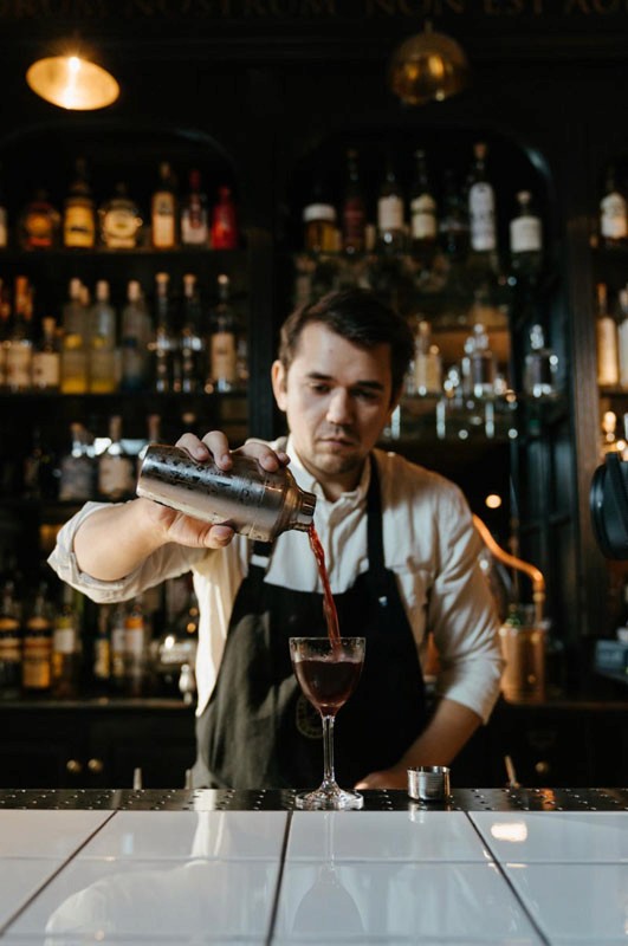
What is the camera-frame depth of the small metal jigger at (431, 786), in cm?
95.2
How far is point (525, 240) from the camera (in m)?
2.650
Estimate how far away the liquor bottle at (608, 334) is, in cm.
258.8
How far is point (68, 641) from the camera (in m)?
2.576
